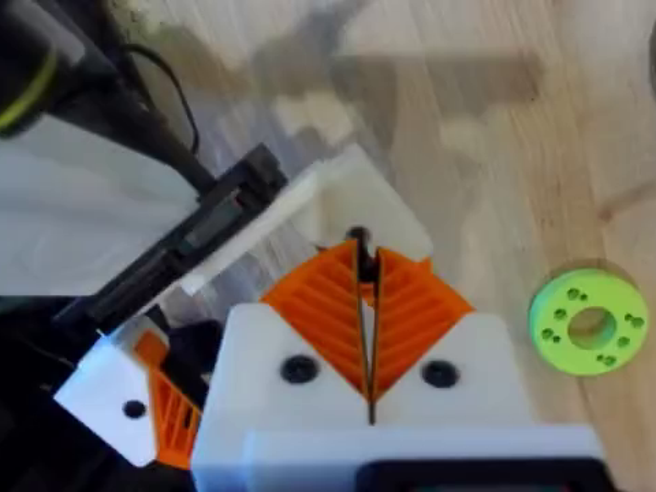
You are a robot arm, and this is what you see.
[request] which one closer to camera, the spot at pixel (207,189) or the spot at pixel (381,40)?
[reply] Looking at the spot at pixel (207,189) and the spot at pixel (381,40), the camera sits closer to the spot at pixel (207,189).
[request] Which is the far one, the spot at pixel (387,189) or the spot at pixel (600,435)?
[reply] Comparing the spot at pixel (600,435) and the spot at pixel (387,189), the more distant object is the spot at pixel (600,435).
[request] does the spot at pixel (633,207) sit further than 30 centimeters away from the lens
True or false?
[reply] True
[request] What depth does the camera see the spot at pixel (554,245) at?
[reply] Measured from the camera, the spot at pixel (554,245) is 38 centimeters away.
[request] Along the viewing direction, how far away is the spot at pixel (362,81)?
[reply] Relative to the camera, the spot at pixel (362,81) sits at a depth of 35 centimeters.
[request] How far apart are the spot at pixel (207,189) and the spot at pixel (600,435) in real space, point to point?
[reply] Between the spot at pixel (207,189) and the spot at pixel (600,435), the distance is 42 centimeters.
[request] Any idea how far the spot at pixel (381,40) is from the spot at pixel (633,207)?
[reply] Straight-line distance, the spot at pixel (381,40) to the spot at pixel (633,207): 23 centimeters.
